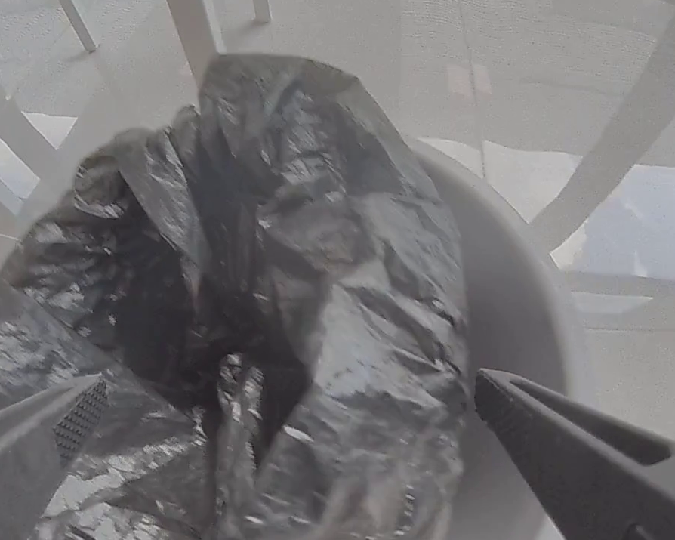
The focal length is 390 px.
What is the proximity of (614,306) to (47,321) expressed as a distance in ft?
1.532

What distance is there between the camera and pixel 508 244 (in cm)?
14.2

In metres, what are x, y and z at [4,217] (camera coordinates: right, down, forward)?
(-0.453, -0.051, 0.419)

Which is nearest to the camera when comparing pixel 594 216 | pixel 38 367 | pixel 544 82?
pixel 38 367

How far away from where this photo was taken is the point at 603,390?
34.0 centimetres

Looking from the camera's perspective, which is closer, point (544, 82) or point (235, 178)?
point (235, 178)

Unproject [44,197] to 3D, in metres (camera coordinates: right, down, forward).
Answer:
(-0.390, -0.082, 0.429)

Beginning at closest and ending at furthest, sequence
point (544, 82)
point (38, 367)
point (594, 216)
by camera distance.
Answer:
point (38, 367) → point (594, 216) → point (544, 82)

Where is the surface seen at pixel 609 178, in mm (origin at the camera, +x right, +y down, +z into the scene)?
(340, -97, 428)

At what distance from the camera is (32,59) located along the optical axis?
21.78 inches

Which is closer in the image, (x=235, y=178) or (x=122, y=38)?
(x=235, y=178)

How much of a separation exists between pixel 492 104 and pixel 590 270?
24.5 centimetres

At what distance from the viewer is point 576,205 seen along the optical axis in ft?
1.366

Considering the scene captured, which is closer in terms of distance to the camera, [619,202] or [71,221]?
[71,221]

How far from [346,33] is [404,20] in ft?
0.338

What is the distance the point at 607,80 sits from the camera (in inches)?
19.43

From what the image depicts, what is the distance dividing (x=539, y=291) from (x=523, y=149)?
1.254 feet

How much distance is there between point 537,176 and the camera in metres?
0.433

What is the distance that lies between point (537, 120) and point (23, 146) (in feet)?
2.472

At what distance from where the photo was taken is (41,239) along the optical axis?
0.139 m

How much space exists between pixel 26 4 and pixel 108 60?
0.509m

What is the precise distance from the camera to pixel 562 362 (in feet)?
0.407

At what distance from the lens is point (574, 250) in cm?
39.6
